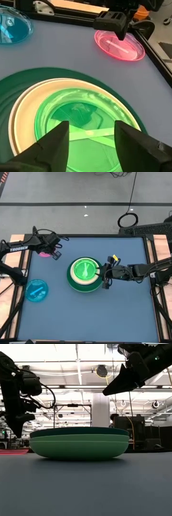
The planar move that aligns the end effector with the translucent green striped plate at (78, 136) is 0.00 metres to the left and 0.08 metres down.
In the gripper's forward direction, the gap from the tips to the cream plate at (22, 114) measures 0.11 metres.
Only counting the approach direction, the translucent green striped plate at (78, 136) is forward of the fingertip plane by 0.11 metres.
